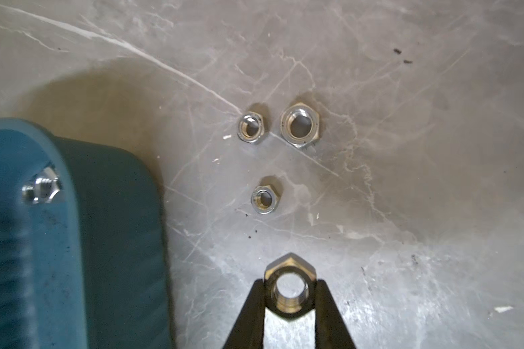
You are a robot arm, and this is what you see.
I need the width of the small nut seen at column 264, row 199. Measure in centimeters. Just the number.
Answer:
1.8
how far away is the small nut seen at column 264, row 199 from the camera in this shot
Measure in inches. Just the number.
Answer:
6.0
